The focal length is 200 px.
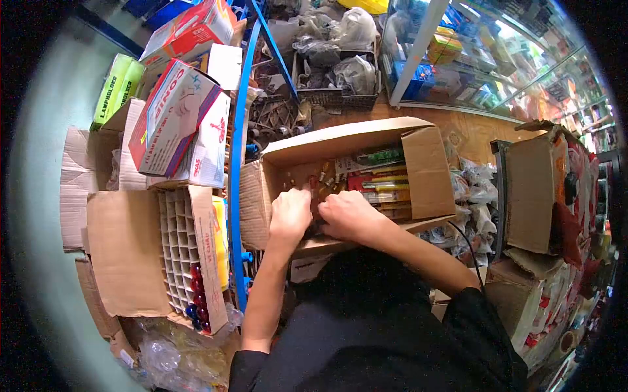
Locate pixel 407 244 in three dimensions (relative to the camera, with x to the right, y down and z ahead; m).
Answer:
(0.139, 0.069, 0.286)

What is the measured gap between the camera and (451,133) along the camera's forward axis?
0.954 meters

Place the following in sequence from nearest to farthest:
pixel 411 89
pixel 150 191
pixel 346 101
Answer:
pixel 150 191, pixel 411 89, pixel 346 101

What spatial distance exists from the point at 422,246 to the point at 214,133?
1.325 feet

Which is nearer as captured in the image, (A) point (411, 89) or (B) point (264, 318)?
(B) point (264, 318)

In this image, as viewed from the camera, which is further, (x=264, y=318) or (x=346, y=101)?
(x=346, y=101)

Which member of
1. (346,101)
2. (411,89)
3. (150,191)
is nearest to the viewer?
(150,191)

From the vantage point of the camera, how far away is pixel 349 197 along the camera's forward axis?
1.129ft

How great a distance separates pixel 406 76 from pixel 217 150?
760 millimetres

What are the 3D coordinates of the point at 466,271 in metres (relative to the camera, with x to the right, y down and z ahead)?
(0.271, 0.132, 0.276)

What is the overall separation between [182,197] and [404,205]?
0.445 metres

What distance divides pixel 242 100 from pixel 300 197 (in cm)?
23.9

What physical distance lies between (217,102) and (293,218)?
0.846 ft

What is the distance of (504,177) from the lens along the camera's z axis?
11.40 inches

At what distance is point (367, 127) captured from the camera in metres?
0.377

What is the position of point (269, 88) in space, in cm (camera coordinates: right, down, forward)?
(-28.9, -67.5, 105.0)

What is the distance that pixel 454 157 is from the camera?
95.9 centimetres

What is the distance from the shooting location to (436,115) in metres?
0.977

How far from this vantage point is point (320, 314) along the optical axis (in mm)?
412

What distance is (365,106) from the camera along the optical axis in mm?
964

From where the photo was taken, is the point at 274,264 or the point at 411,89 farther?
the point at 411,89

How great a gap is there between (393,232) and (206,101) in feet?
1.146

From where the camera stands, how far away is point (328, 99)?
3.077 feet
